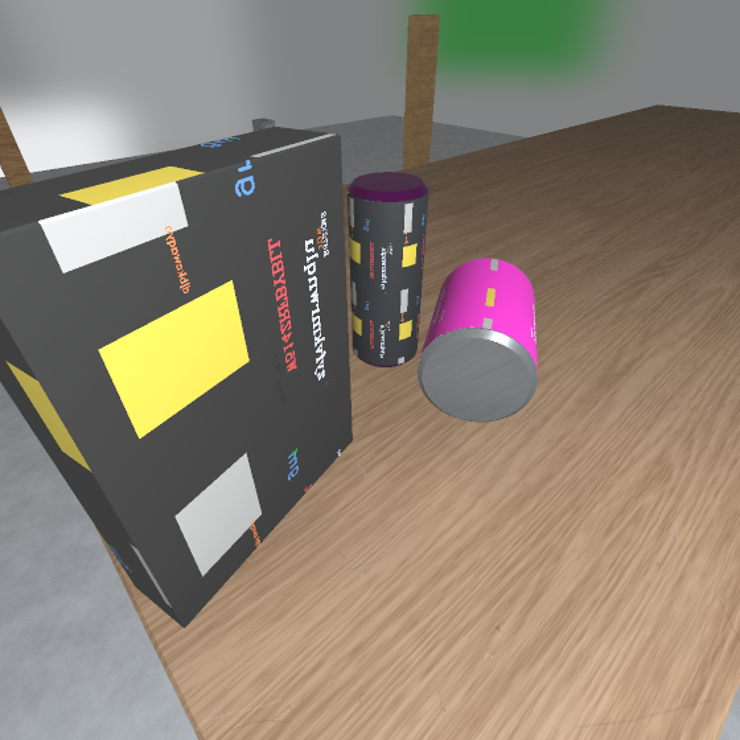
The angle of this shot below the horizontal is 38 degrees.
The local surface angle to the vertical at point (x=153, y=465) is 0 degrees.
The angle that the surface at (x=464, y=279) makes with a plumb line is 61 degrees.
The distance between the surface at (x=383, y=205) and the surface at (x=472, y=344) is 10 cm.
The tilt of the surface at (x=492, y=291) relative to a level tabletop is 3 degrees.
